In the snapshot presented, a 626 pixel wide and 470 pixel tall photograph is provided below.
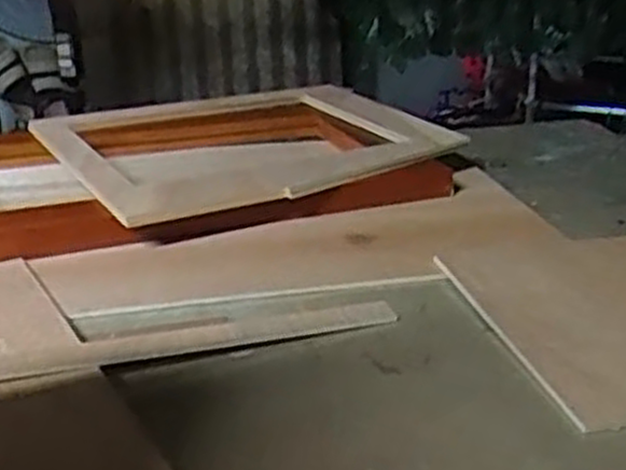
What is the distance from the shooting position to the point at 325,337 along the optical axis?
0.620m

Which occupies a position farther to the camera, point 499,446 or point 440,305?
point 440,305

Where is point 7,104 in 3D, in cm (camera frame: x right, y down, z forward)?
(-86.3, -37.0, 243.0)

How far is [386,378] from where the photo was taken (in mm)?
571

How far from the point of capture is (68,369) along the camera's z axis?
55.4 centimetres

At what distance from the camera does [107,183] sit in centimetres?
78.9

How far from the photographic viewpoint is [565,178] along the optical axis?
988 mm

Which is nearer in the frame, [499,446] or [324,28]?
[499,446]

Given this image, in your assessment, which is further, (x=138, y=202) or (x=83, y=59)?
(x=83, y=59)

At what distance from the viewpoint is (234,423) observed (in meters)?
0.535

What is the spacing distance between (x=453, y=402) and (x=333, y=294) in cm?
16.8

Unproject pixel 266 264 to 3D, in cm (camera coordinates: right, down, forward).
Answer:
(-4.0, 2.6, 73.6)

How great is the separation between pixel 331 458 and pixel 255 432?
2.18 inches

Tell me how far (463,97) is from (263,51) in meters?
0.592

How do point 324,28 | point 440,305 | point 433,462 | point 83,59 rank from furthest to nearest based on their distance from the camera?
point 324,28, point 83,59, point 440,305, point 433,462

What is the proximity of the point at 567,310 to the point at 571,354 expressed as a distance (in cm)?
6.1

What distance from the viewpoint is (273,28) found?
2.486 m

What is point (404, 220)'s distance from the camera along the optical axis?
2.715 ft

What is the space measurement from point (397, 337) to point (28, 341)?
10.28 inches

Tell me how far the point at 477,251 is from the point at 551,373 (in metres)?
0.215

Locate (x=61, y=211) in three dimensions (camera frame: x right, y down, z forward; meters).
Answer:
(-0.232, -0.021, 0.794)

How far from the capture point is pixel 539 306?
64.9 cm

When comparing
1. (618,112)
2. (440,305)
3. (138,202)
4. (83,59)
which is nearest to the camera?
(440,305)
